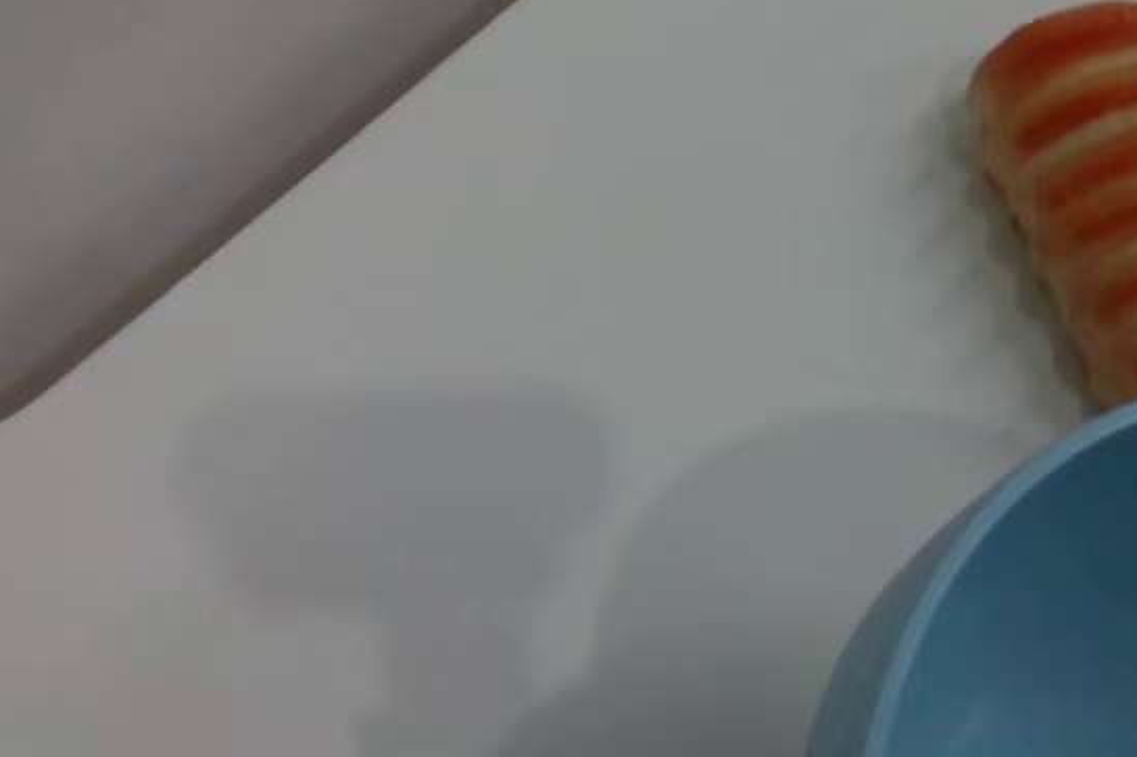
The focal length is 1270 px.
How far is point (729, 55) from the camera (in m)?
0.36
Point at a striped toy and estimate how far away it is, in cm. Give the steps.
Location: (1096, 174)
Opposite edges: (1067, 11), (1067, 334)
Span in pixels = 334 - 11 = 323 px
Physical span ≈ 8.0 cm
Distance from the camera = focal length · physical span / span in pixels = 1270 · 8.0 / 323 = 31.5 cm
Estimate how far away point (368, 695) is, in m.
0.29
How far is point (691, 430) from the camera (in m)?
0.31
